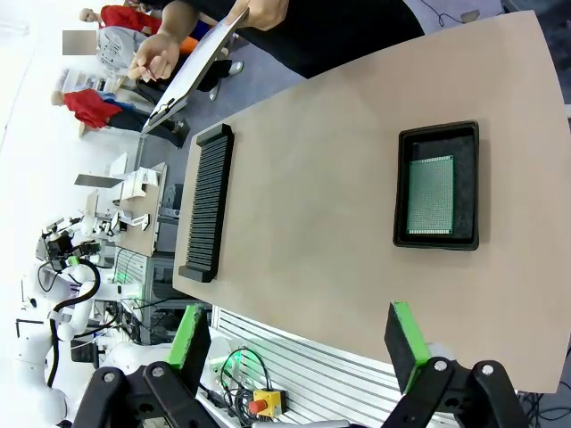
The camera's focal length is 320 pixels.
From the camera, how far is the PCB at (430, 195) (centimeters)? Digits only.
46.6

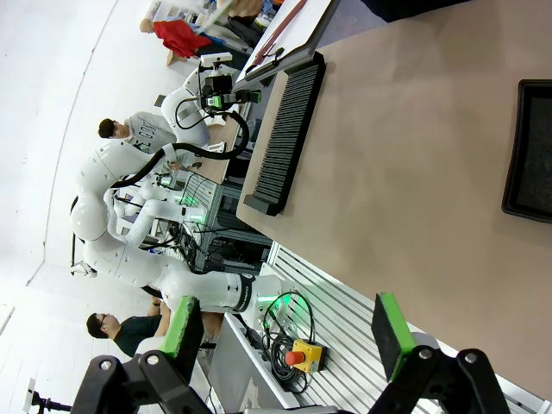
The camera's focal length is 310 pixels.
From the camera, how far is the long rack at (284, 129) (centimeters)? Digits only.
89.3

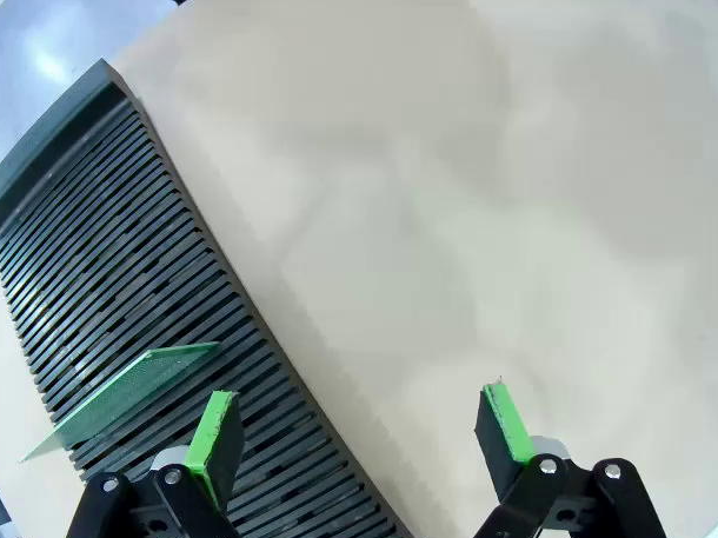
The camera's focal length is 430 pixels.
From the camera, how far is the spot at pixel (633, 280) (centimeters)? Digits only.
22.9

